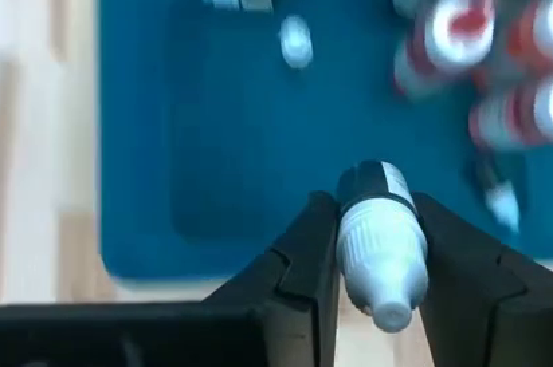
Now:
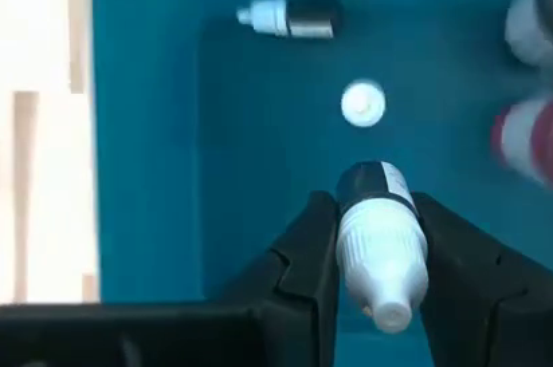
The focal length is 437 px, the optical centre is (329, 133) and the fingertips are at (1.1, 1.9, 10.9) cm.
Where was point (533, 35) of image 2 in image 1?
out of view
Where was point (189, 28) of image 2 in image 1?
[162, 1]
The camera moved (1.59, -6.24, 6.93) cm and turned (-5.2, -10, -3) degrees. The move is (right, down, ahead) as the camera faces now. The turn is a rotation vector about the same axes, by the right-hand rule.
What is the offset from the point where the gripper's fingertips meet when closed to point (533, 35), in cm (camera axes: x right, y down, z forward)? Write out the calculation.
In image 1: out of view, so can't triangulate
Depth by eye ≈ 15.5 cm
Right of the camera = (x - centre x) · depth / focal length = (533 - 329) · 15.5 / 437 = 7.2 cm
Down from the camera = (y - centre y) · depth / focal length = (35 - 133) · 15.5 / 437 = -3.5 cm
Offset = (right, down, depth) - fingertips = (7.2, -3.5, 15.5) - (1.1, 1.9, 10.9) = (6.1, -5.4, 4.6) cm
Between the fingers? no
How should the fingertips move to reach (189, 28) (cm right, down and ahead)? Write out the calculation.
In image 1: (162, 1)
Lens distortion: small
Without the rotation = (162, 1) rotated by (5.2, 10, 3) degrees = (249, -43)
Parallax in y = -43 - 28 = -71 px
Pixels from centre = -43 - 133 = -176 px
Depth = (focal length · move down - pixels from centre · move ahead) / parallax = (437 · (-6.24) - (-176) · 6.93) / (-71) = (-2726.88 - (-1219.68)) / (-71) = -1507.2 / (-71) = 21.2 cm
Right of the camera = (x - centre x) · depth / focal length = (189 - 329) · 21.2 / 437 = -6.8 cm
Down from the camera = (y - centre y) · depth / focal length = (28 - 133) · 21.2 / 437 = -5.1 cm
Offset = (right, down, depth) - fingertips = (-6.8, -5.1, 21.2) - (1.1, 1.9, 10.9) = (-7.9, -7.0, 10.3) cm
Between the fingers? no
